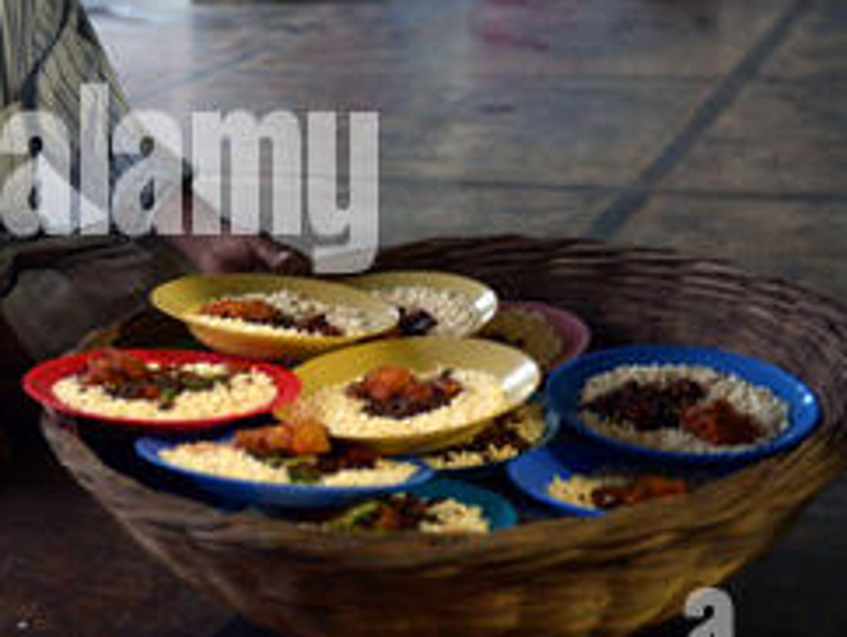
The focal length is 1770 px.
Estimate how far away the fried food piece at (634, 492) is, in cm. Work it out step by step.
Edge pixels: (592, 503), (686, 481)
True span ~ 11.9 cm
Apparent span = sqrt((686 - 592)**2 + (503 - 481)**2) = 97 px
Distance = focal length * true span / apparent span = 1770 * 11.9 / 97 = 217.1 cm
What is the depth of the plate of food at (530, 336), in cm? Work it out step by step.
Edge pixels: (499, 304), (582, 353)
True span ~ 15.1 cm
Apparent span = sqrt((582 - 499)**2 + (353 - 304)**2) = 96 px
Distance = focal length * true span / apparent span = 1770 * 15.1 / 96 = 278.4 cm
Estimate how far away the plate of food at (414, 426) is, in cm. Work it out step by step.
Edge pixels: (292, 401), (538, 389)
True span ~ 34.0 cm
Apparent span = sqrt((538 - 292)**2 + (401 - 389)**2) = 246 px
Distance = focal length * true span / apparent span = 1770 * 34.0 / 246 = 244.6 cm
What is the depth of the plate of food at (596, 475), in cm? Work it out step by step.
Edge pixels: (506, 467), (689, 487)
True span ~ 24.3 cm
Apparent span = sqrt((689 - 506)**2 + (487 - 467)**2) = 184 px
Distance = focal length * true span / apparent span = 1770 * 24.3 / 184 = 233.8 cm
